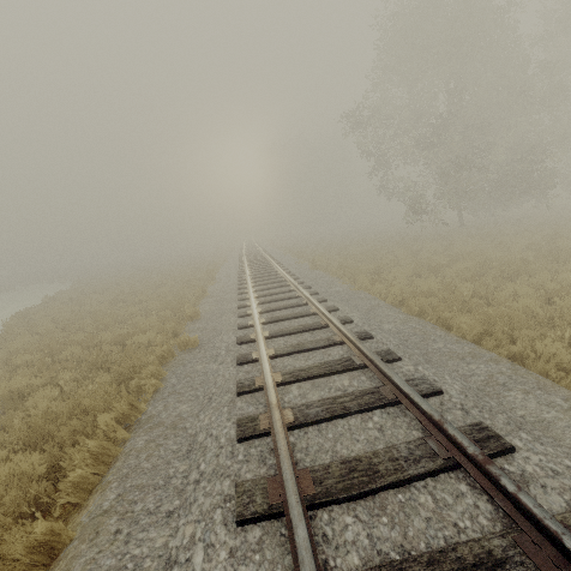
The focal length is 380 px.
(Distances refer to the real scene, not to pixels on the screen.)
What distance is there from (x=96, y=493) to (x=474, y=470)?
3937 mm

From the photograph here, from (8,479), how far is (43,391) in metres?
2.83

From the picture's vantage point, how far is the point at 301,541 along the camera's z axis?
8.55ft

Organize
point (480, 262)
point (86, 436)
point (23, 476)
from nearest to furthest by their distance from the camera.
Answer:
point (23, 476) < point (86, 436) < point (480, 262)

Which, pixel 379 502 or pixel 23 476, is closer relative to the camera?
pixel 379 502

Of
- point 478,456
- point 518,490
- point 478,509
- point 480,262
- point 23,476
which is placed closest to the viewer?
point 518,490

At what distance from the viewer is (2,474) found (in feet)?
16.1

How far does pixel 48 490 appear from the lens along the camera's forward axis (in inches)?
192

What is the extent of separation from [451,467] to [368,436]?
3.04 feet

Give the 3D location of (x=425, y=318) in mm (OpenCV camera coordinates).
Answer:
(3467, 807, 9289)

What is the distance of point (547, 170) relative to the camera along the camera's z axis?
2270 cm

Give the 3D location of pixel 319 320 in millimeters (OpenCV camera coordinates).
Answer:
(796, 784, 8572)

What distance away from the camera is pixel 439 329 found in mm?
7666

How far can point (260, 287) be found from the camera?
49.1ft

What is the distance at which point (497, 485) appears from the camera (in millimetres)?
2887

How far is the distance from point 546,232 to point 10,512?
23.2 m

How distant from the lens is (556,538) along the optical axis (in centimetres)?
229

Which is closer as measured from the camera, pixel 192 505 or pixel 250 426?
pixel 192 505

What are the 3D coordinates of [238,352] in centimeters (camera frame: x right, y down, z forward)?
(-89, 128, 755)

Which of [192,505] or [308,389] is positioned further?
[308,389]
